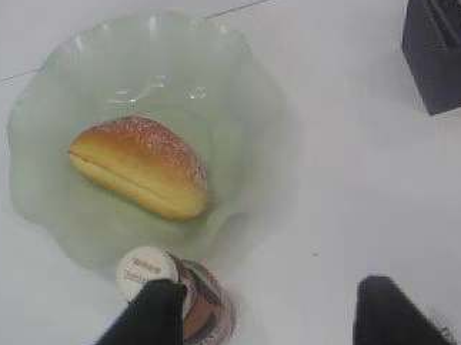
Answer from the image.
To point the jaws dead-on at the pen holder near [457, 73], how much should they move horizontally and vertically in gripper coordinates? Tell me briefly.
Move 0.144 meters right and 0.064 meters down.
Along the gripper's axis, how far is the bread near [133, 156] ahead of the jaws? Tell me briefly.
0.380 meters along the approach axis.
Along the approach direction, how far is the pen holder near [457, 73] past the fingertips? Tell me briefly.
Roughly 0.397 meters ahead of the tips.
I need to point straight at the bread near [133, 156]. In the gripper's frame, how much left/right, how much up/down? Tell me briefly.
Shift 0.094 meters left and 0.122 meters down.
